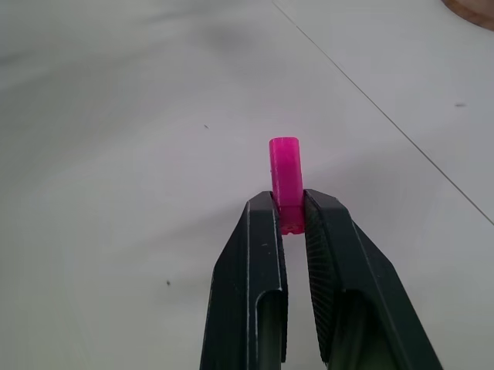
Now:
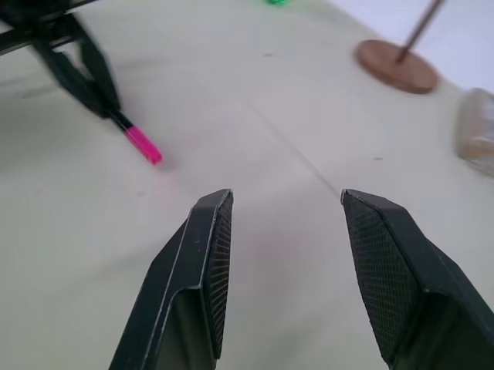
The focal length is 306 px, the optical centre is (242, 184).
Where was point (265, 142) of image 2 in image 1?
[332, 87]
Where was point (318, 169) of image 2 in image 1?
[389, 118]
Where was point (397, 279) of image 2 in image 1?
on the gripper
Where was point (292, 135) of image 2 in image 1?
[362, 81]
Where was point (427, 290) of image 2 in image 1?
on the gripper
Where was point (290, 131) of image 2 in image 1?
[361, 77]
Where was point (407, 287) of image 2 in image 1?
on the gripper
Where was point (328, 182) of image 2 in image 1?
[400, 132]
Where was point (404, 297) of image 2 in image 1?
on the gripper
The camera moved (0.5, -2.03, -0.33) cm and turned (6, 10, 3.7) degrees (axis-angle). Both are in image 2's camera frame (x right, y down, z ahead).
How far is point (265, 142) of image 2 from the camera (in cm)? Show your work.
In image 1: (332, 87)
Lens distortion: small
Without the rotation = (332, 87) rotated by (-6, -10, -3.7) degrees = (270, 120)
Disparity in y = 120 - 142 = -22 px
Pixels from centre = 120 - 184 = -64 px
Depth = (focal length · move down - pixels from centre · move ahead) / disparity = (306 · (-2.03) - (-64) · (-0.33)) / (-22) = (-621.18 - 21.12) / (-22) = -642.3 / (-22) = 29.2 cm
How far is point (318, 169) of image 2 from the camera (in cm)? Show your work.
In image 1: (389, 118)
Lens distortion: small
Without the rotation = (389, 118) rotated by (-6, -10, -3.7) degrees = (323, 147)
Disparity in y = 147 - 169 = -22 px
Pixels from centre = 147 - 184 = -37 px
Depth = (focal length · move down - pixels from centre · move ahead) / disparity = (306 · (-2.03) - (-37) · (-0.33)) / (-22) = (-621.18 - 12.21) / (-22) = -633.39 / (-22) = 28.8 cm
